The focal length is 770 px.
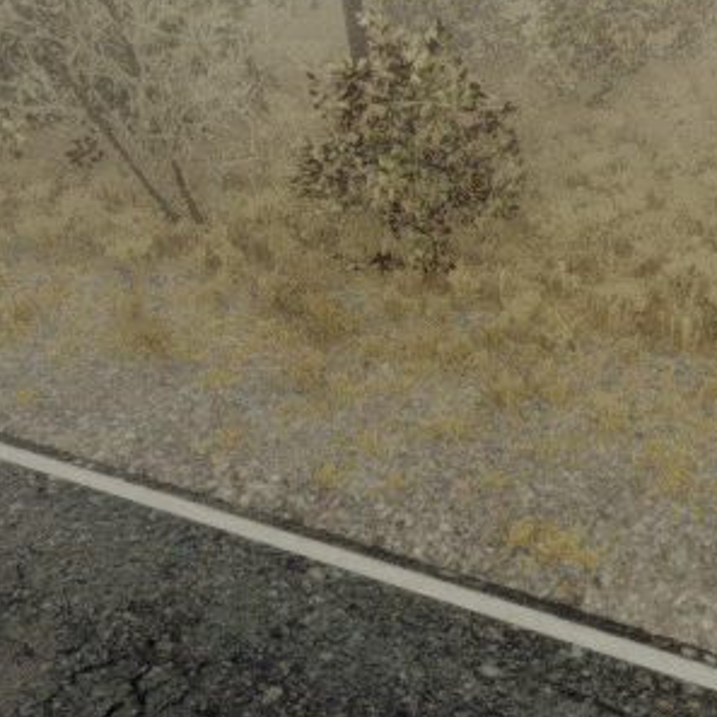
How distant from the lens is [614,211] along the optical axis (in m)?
9.33

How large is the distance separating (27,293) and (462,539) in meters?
7.06

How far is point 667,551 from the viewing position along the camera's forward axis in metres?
5.94

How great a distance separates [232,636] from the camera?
6.05m

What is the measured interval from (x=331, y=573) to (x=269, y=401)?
2.46 m

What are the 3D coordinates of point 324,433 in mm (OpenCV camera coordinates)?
(-274, 760, 7792)

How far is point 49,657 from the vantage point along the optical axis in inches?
246

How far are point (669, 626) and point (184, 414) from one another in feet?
17.2

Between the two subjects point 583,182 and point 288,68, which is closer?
point 583,182

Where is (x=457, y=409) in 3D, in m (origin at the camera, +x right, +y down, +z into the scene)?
(1.04, 0.52, 7.66)

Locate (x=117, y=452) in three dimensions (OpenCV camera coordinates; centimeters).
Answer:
(-231, 96, 814)

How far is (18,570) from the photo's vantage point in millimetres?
7001

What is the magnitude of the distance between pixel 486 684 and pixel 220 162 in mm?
7524

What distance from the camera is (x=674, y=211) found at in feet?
29.7

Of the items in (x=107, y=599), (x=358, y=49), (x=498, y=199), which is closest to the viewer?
(x=107, y=599)

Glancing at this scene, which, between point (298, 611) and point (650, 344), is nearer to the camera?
point (298, 611)

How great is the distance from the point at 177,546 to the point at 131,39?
6.02 meters

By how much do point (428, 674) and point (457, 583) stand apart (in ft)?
2.66

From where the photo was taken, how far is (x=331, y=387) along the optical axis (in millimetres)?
8118

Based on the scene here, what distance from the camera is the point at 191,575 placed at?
6593 mm

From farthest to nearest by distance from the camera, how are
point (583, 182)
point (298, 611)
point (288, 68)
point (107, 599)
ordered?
point (288, 68), point (583, 182), point (107, 599), point (298, 611)

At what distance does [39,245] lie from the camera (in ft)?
37.9

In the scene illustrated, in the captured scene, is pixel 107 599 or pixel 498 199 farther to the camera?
pixel 498 199
